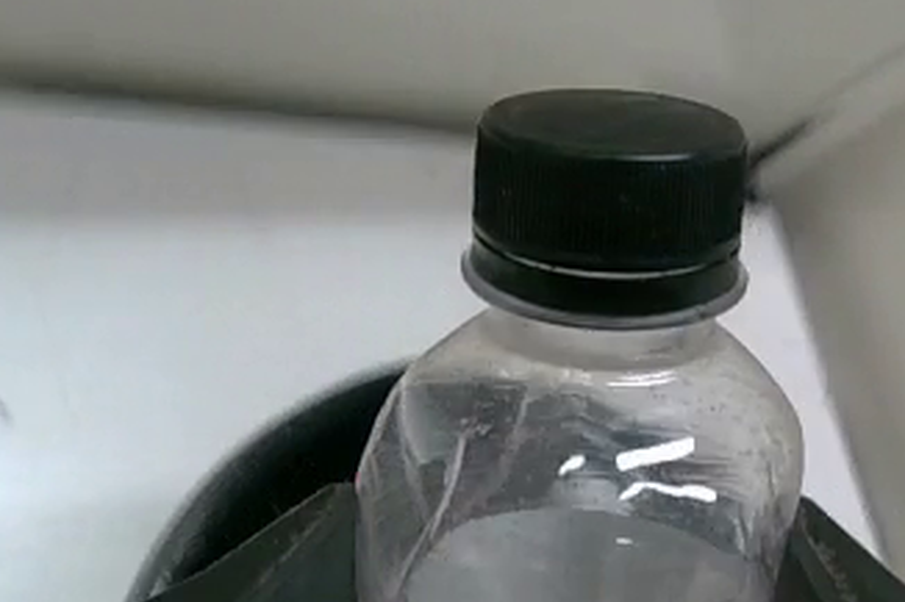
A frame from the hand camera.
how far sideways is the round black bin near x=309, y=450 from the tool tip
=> Roughly 78 millimetres left.
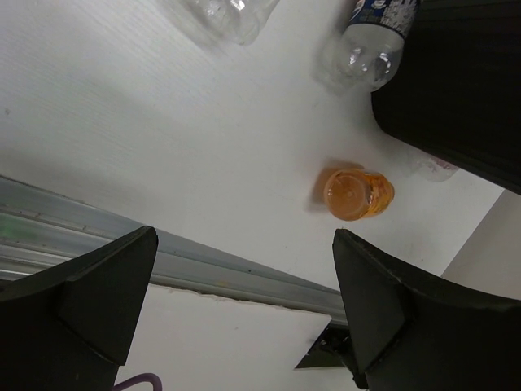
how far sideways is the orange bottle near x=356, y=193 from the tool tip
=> Roughly 124 millimetres right.
